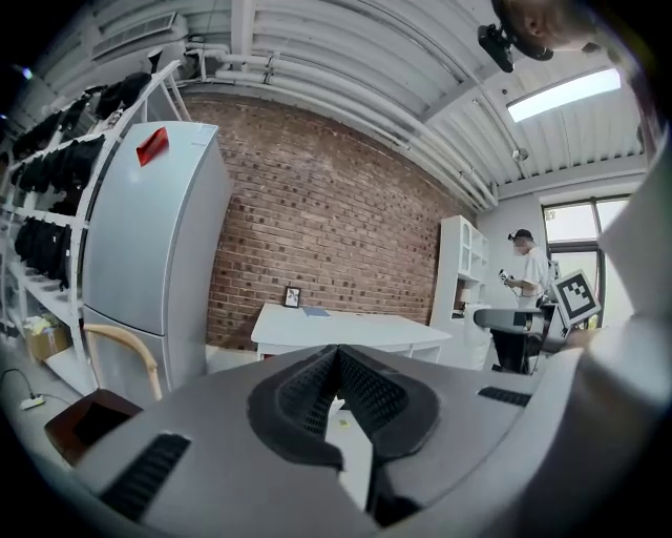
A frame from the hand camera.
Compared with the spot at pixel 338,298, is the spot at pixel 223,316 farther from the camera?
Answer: No.
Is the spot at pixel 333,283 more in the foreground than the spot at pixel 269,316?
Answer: No.
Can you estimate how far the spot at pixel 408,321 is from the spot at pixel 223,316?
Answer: About 1.47 m.
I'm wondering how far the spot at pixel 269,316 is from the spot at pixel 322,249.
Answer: About 0.64 m.
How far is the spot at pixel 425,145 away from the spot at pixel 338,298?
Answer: About 1.83 m.
